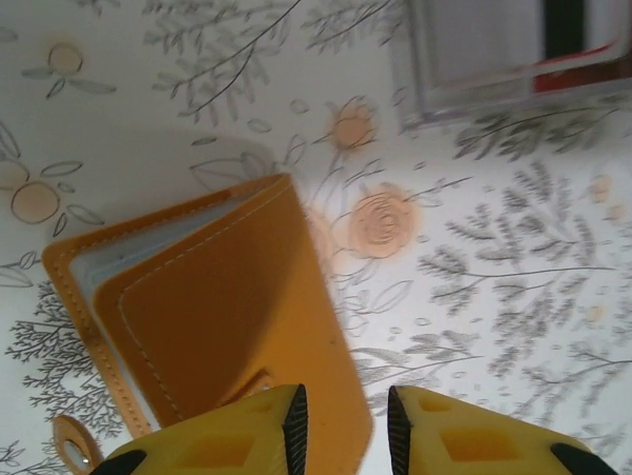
What is the projected distance from the fingertips to the card holder near 197,302 along the approach direction in millimeters? Answer in JSON.

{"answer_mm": 8}

Looking at the image, is the card holder near 197,302 situated on the gripper's left or right? Answer in JSON.

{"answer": "left"}

